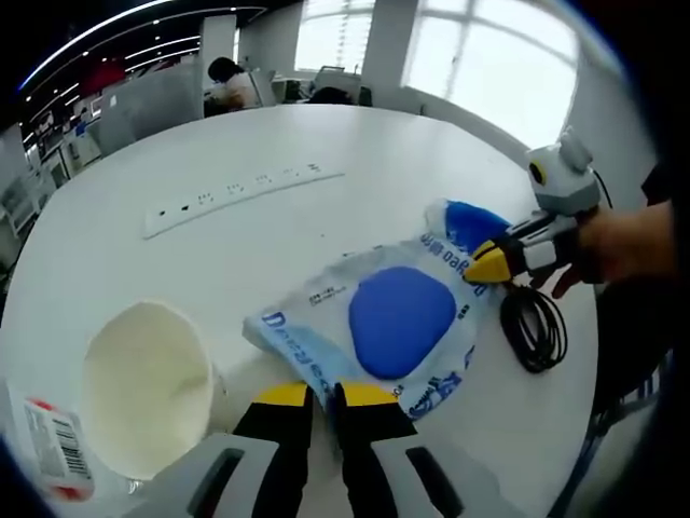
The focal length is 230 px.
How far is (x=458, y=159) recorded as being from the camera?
0.48 meters

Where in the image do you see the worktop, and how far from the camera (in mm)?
[271,232], 225 mm

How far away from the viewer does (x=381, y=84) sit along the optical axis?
6.494 feet

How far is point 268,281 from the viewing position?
7.43 inches

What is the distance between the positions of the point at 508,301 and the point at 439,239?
108 millimetres

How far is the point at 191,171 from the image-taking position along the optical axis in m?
0.30

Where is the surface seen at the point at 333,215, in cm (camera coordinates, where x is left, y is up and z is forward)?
(0.4, 6.3, 25.2)

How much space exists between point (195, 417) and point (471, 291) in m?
0.25

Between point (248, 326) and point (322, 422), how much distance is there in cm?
7.8

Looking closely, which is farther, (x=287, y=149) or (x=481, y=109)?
(x=481, y=109)

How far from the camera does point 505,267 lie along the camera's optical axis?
172 mm

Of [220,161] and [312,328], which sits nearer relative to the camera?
[312,328]

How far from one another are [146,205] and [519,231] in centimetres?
48.4

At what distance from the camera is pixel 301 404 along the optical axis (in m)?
0.09

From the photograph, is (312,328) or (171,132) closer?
(312,328)

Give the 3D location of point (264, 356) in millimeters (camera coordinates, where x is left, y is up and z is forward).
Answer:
(52, -60, 149)

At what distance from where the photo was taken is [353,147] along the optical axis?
1.298 feet

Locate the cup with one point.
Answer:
(146, 383)

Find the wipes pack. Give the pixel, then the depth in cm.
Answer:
(394,324), 16.2 cm

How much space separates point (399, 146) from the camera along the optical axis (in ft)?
1.46
